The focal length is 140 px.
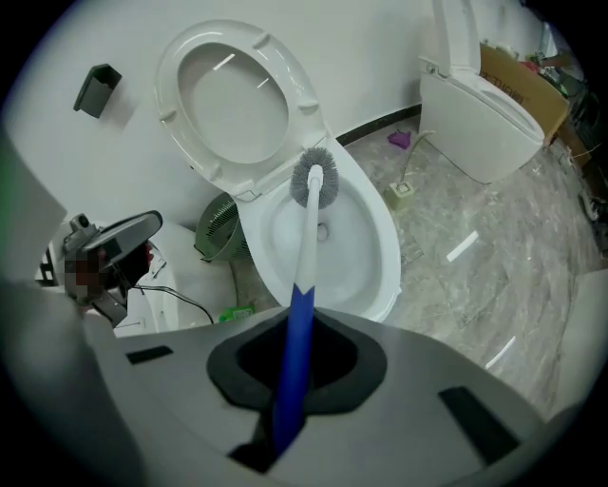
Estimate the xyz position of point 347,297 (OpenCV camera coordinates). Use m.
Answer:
(0.117, 0.155, 0.365)

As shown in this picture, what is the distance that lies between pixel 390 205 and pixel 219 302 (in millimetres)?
1034

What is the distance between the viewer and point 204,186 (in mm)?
724

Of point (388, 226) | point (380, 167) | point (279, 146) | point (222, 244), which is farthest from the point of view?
point (222, 244)

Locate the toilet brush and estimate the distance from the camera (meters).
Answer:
(295, 314), 0.085 meters

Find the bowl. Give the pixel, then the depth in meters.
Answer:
(388, 248), 0.267 meters

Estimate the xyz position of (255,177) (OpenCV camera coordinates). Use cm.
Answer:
(-14.4, -18.4, 39.1)

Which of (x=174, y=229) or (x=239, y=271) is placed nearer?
(x=174, y=229)

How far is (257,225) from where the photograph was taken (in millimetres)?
405

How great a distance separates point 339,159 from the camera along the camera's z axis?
1.207 feet

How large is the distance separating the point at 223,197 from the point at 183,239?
30.6 centimetres

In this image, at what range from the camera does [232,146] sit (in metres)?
0.32

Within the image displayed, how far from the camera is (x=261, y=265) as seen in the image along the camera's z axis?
36.0 cm

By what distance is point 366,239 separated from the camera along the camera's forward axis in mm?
390

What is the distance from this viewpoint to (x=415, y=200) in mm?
622

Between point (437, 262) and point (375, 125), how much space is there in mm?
928

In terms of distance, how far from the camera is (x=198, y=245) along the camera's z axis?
65.7cm

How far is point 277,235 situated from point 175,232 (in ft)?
1.92

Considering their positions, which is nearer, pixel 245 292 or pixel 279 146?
pixel 279 146
